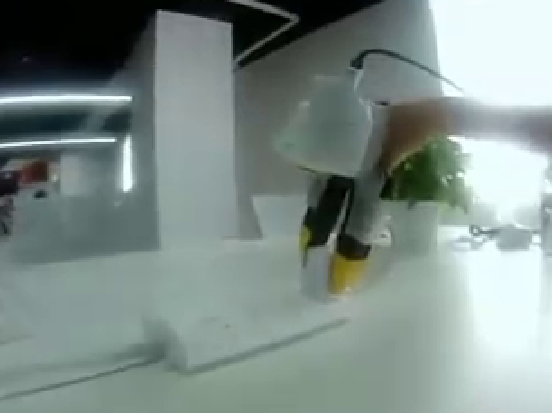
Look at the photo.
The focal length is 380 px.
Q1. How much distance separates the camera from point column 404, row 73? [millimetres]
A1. It's about 2446 mm away.

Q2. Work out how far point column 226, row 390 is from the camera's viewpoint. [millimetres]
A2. It's roughly 237 mm from the lens.

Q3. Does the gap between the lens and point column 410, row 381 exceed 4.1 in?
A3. Yes

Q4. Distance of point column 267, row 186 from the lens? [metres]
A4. Approximately 3.640 m.

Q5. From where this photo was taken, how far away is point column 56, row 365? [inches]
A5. Point column 56, row 365 sits about 10.3 in away.

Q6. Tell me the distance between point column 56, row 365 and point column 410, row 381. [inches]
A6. Straight line: 11.1 in.

